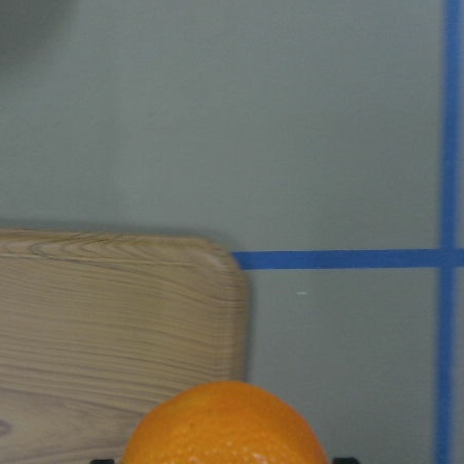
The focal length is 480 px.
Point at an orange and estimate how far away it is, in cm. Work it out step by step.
Location: (221, 421)
Edge pixels: (140, 422), (306, 422)
Size in pixels = 306 − 140 = 166 px
Actual size ≈ 5.5 cm
Distance = focal length × actual size / size in pixels = 480 × 5.5 / 166 = 15.9 cm
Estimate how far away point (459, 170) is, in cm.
26.8
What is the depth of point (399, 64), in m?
0.270
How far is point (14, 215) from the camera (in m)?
0.279
